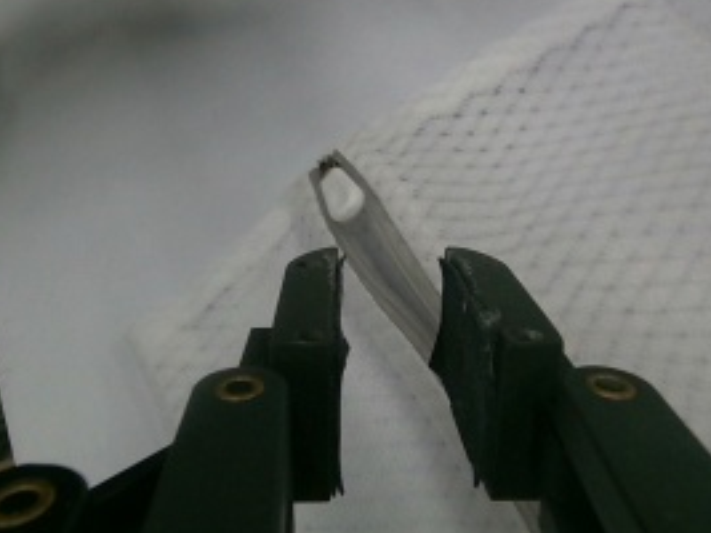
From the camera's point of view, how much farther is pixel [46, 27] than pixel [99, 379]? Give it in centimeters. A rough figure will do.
The depth of pixel [46, 27] exceeds that of pixel [99, 379] by 8 cm.
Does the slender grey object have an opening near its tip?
Yes, an oval one
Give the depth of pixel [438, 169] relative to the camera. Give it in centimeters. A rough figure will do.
Pixel [438, 169] lies at roughly 17 cm from the camera.
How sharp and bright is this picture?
It is a soft, slightly blurry picture with dim, muted lighting.
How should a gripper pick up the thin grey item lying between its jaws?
Pinch it gently across its narrow sides
